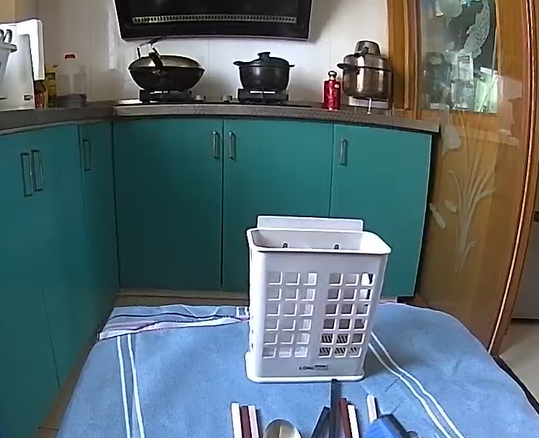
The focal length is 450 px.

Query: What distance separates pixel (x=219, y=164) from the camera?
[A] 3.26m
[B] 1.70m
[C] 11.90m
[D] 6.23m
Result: [B] 1.70m
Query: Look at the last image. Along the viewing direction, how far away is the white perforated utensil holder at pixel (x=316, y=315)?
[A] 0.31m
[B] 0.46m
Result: [B] 0.46m
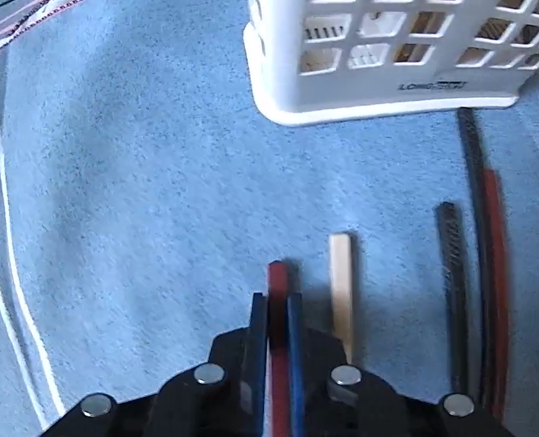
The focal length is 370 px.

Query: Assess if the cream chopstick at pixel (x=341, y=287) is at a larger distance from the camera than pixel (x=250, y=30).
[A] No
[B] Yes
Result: [A] No
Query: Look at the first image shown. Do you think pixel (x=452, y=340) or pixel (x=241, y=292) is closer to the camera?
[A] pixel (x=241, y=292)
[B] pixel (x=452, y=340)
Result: [B] pixel (x=452, y=340)
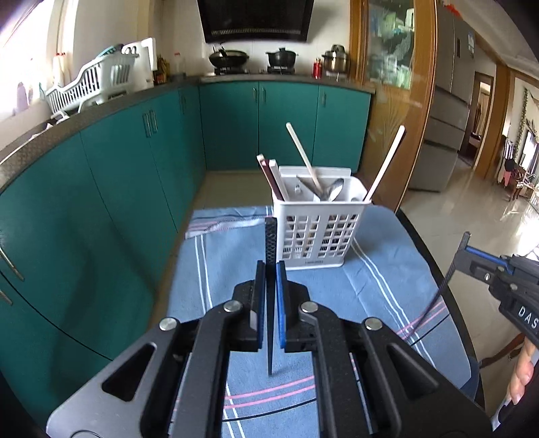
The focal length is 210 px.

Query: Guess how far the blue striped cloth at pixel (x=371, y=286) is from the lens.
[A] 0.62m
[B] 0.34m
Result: [B] 0.34m
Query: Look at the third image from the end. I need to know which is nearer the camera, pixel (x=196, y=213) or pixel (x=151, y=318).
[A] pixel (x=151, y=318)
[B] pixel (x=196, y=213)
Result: [A] pixel (x=151, y=318)
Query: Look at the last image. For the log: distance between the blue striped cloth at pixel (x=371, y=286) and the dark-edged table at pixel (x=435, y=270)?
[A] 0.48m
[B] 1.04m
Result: [B] 1.04m
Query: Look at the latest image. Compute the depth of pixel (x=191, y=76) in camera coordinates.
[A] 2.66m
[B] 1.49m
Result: [B] 1.49m
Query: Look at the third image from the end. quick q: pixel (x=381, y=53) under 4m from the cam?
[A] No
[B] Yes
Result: [B] Yes
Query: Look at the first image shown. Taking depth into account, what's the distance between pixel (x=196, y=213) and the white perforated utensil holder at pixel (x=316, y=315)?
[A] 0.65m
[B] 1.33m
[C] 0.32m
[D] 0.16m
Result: [B] 1.33m
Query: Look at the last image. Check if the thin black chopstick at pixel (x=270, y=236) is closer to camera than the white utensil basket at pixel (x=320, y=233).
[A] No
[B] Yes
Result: [B] Yes
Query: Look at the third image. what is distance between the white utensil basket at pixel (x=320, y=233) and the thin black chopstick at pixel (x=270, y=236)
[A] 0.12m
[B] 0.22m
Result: [B] 0.22m
